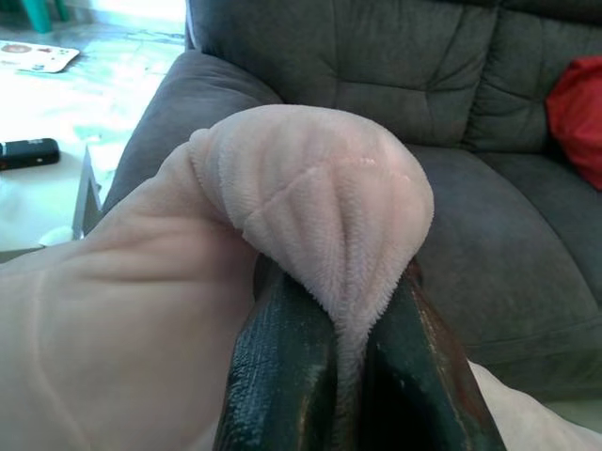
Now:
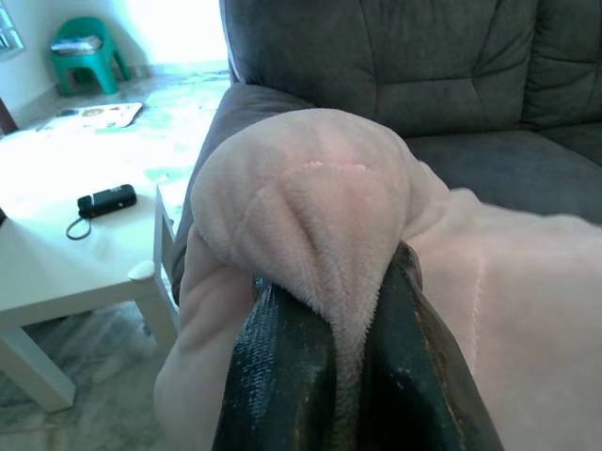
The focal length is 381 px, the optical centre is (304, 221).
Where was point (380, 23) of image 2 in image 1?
[349, 19]
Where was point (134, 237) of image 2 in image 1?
[52, 198]
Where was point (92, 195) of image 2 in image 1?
[5, 144]
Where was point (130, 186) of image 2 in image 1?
[53, 141]
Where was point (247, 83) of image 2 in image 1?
[203, 52]
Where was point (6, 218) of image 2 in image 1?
out of view
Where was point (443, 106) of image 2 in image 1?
[396, 114]
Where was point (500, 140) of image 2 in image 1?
[443, 156]
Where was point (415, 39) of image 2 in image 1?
[379, 43]
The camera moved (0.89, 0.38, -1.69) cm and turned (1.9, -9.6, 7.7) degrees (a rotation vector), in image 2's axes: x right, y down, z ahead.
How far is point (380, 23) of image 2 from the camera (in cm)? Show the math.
Match in image 1: (349, 19)
Lens distortion: small
Without the rotation = (349, 19) rotated by (-1.9, 9.6, -7.7) degrees = (387, 21)
Parallax in x = 387 - 380 = 7 px, too small to triangulate
Depth by eye ≈ 77.5 cm
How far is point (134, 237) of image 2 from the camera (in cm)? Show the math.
Match in image 1: (52, 198)
Lens distortion: small
Without the rotation = (52, 198) rotated by (-1.9, 9.6, -7.7) degrees = (135, 239)
Parallax in y = 239 - 237 = 2 px, too small to triangulate
Depth by eye ≈ 75.6 cm
